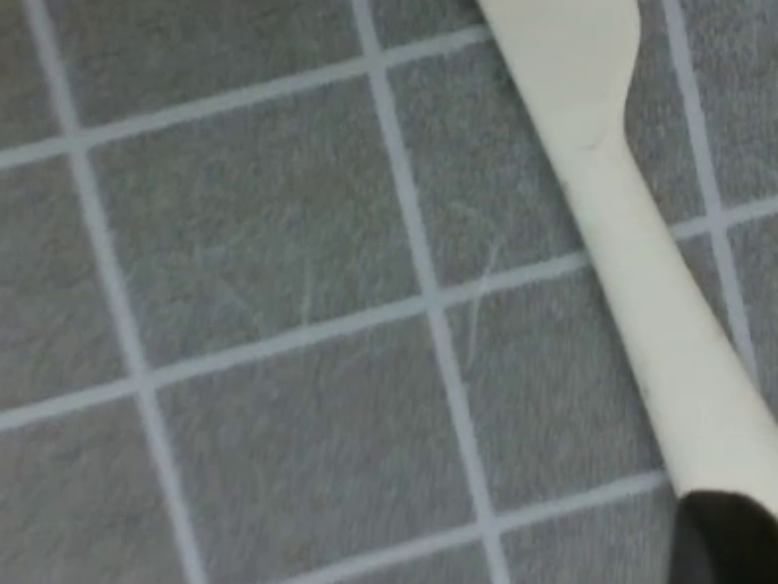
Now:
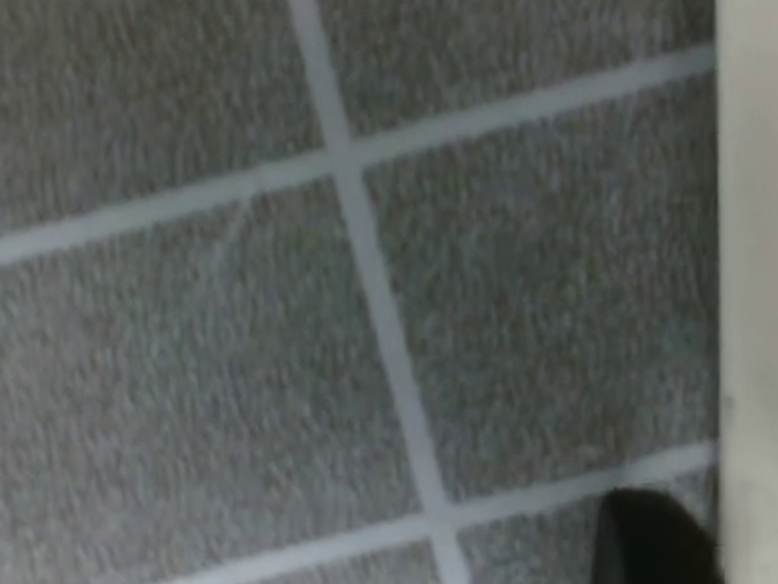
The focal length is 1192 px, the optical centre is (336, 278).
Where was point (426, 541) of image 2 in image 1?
[364, 79]
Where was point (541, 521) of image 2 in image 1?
[440, 65]
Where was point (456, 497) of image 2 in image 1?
[384, 48]
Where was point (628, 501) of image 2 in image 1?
on the gripper
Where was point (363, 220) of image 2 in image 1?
out of view
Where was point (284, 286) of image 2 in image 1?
out of view
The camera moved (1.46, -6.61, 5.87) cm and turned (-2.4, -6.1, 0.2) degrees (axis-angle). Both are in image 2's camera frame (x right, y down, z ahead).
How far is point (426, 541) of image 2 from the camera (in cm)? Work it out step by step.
In image 1: (364, 79)
Lens distortion: small
With the camera's turn undone = (364, 79) rotated by (2.4, 6.1, -0.2) degrees = (492, 25)
Disparity in y = 25 − 541 = -516 px
Pixels from centre = 25 − 278 = -253 px
Depth = (focal length × move down − pixels from centre × move ahead) ÷ disparity = (1192 × (-6.61) − (-253) × 5.87) ÷ (-516) = (-7879.12 − (-1485.11)) ÷ (-516) = -6394.01 ÷ (-516) = 12.4 cm
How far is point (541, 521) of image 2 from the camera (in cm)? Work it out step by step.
In image 1: (440, 65)
Lens distortion: small
With the camera's turn undone = (440, 65) rotated by (2.4, 6.1, -0.2) degrees = (570, 9)
Disparity in y = 9 − 521 = -512 px
Pixels from centre = 9 − 278 = -269 px
Depth = (focal length × move down − pixels from centre × move ahead) ÷ disparity = (1192 × (-6.61) − (-269) × 5.87) ÷ (-512) = (-7879.12 − (-1579.03)) ÷ (-512) = -6300.09 ÷ (-512) = 12.3 cm
